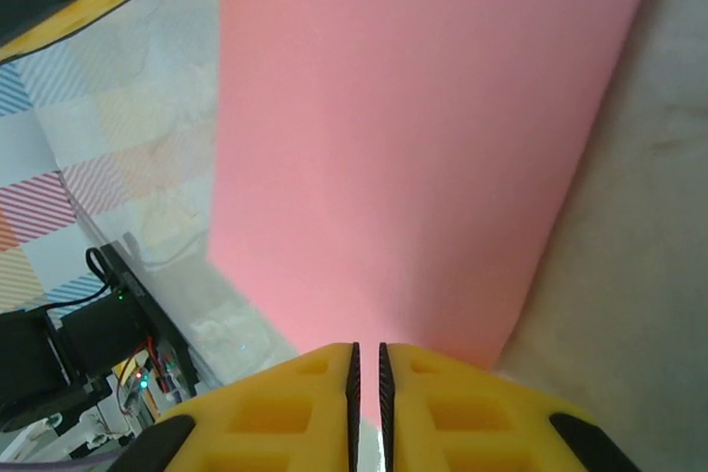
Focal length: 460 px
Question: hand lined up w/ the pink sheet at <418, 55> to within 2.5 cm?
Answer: No

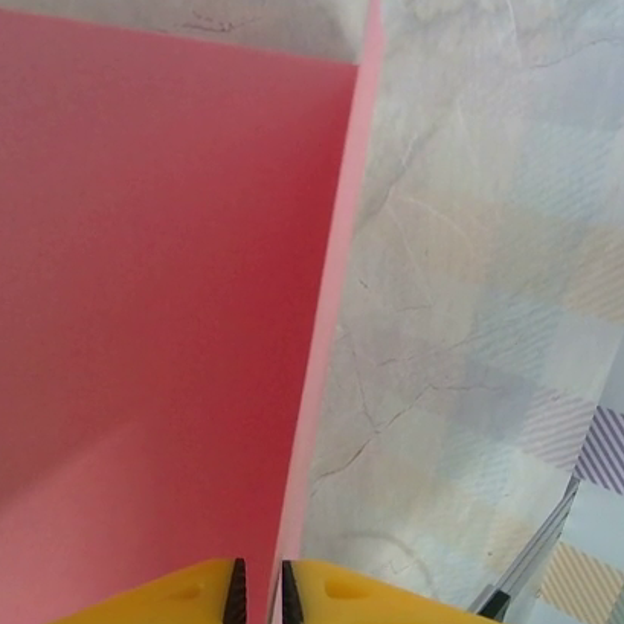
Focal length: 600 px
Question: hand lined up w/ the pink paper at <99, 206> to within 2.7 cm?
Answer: No

